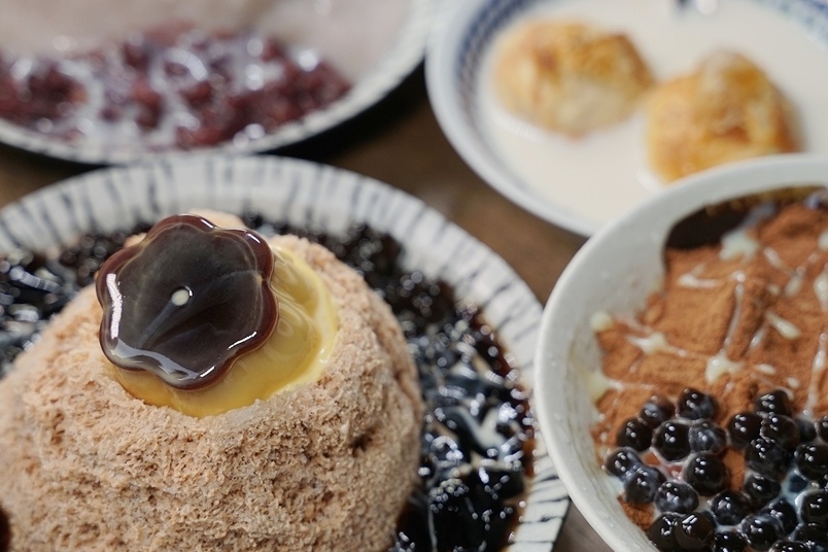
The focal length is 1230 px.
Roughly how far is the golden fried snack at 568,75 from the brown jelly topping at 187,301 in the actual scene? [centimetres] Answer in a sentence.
The segment joining the golden fried snack at 568,75 and the brown jelly topping at 187,301 has a length of 17.6 centimetres.
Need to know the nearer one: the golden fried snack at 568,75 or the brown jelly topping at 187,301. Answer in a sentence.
Weighing the golden fried snack at 568,75 against the brown jelly topping at 187,301 for camera distance, the nearer is the brown jelly topping.
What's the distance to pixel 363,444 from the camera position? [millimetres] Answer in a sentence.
From where the picture was taken, pixel 363,444 is about 317 millimetres away.
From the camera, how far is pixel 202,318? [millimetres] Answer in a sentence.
The distance between the lens and pixel 202,318 is 288 millimetres.
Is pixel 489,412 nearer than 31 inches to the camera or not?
Yes
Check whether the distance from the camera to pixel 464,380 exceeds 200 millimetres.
Yes
